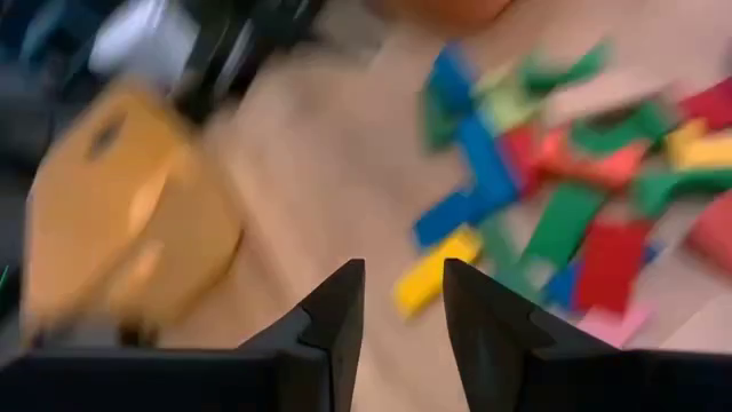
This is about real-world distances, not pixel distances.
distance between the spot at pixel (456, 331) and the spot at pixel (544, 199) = 22.8 cm
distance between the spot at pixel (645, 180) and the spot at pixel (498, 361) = 22.8 cm
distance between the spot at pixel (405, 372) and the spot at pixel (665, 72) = 30.5 cm
